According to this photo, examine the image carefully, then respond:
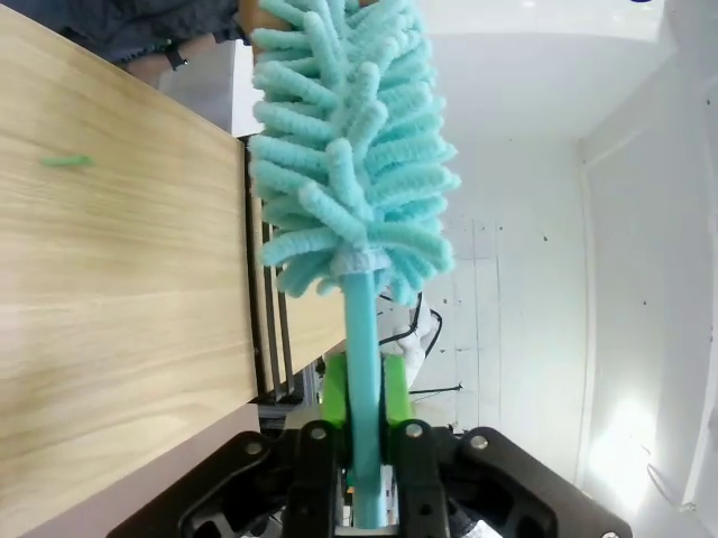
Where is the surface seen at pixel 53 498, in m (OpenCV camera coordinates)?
(-0.121, 0.088, 0.110)

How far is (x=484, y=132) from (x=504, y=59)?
1.105m

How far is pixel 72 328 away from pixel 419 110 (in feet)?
0.516

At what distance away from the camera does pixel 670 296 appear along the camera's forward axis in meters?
1.743

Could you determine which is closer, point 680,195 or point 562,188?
point 680,195

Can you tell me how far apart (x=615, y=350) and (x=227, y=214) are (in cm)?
298.0

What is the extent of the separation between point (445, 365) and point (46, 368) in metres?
3.253

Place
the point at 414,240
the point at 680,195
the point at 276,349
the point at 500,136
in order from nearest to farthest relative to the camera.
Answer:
the point at 414,240 → the point at 276,349 → the point at 680,195 → the point at 500,136

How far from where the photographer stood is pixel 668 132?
155.2cm

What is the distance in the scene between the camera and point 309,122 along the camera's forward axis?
0.118 metres

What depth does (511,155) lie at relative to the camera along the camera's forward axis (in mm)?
3028

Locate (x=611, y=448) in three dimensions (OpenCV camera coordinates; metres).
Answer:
(1.847, 1.269, 2.375)

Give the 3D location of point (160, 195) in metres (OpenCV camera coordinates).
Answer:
(-0.108, -0.043, 0.202)

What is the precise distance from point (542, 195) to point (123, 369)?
129.59 inches

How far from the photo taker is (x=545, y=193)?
2970 millimetres

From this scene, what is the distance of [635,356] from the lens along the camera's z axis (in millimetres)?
2155

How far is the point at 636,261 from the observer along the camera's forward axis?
83.52 inches

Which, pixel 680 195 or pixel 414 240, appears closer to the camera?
pixel 414 240

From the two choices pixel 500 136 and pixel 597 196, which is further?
pixel 500 136

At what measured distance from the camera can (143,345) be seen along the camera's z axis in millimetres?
181

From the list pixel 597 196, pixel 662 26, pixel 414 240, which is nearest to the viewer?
pixel 414 240

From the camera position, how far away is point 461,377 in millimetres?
3158

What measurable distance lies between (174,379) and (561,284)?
3.246 meters
